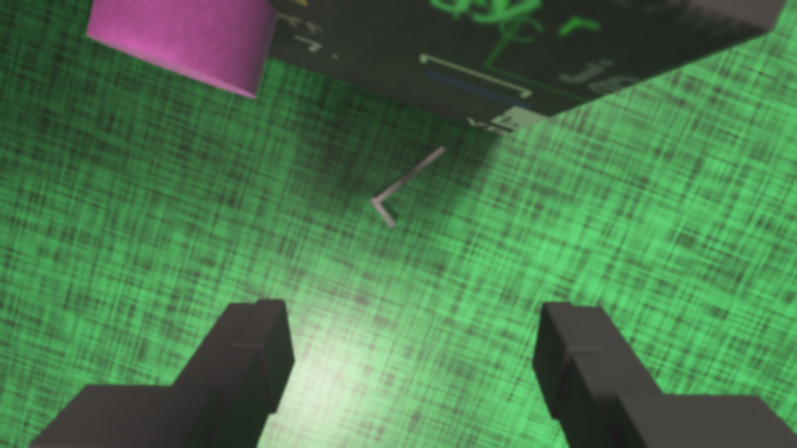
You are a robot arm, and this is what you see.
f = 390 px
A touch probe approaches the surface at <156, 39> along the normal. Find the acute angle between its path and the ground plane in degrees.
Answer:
Approximately 75°
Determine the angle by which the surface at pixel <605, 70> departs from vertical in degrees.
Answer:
Approximately 0°
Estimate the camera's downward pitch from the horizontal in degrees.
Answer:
Approximately 82°
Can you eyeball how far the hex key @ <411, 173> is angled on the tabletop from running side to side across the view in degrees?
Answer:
Approximately 38°
